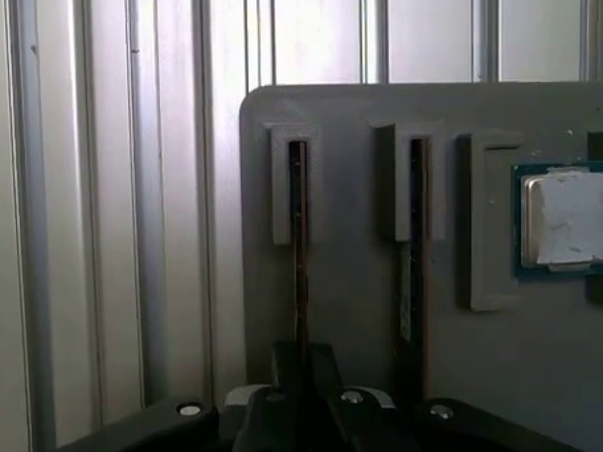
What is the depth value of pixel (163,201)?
I'd say 0.176 meters.
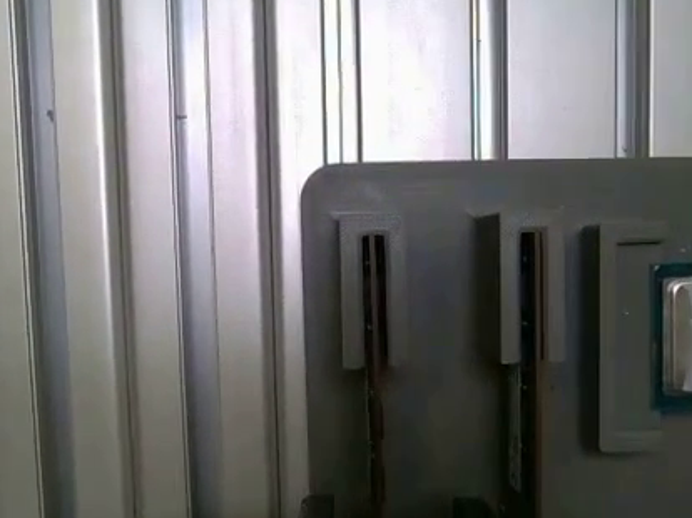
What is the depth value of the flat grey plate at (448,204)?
I'd say 0.170 meters.
